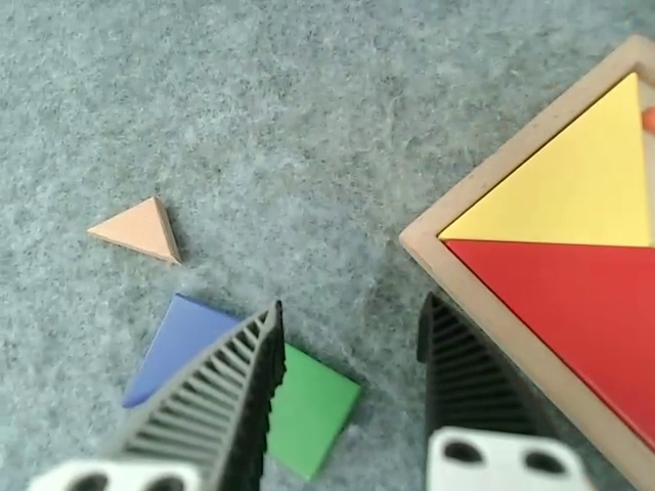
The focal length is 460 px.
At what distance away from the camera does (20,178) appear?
0.224m

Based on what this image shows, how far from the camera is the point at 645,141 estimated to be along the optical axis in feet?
0.523

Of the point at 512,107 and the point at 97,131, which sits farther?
the point at 97,131

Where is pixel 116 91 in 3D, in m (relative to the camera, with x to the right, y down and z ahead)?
(-0.103, -0.077, 0.227)

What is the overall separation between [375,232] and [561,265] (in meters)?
0.065

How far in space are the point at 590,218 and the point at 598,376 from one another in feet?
0.170

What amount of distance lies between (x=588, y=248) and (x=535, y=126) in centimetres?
4.8

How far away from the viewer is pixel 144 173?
20.9 centimetres

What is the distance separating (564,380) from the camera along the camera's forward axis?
14.8 cm

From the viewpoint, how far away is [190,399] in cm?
9.3

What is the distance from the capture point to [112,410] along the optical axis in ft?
0.593

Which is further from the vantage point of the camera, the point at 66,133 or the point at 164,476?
the point at 66,133

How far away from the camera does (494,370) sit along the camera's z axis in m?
0.099

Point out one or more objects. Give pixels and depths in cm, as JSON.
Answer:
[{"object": "blue parallelogram", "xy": [178, 343], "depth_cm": 17.4}, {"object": "green square", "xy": [307, 408], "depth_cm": 15.4}]

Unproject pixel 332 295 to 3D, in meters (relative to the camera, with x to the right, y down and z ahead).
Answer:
(0.002, 0.017, 0.173)

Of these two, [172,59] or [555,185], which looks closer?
[555,185]

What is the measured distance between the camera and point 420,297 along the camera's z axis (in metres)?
0.166

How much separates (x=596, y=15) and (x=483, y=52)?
43 mm
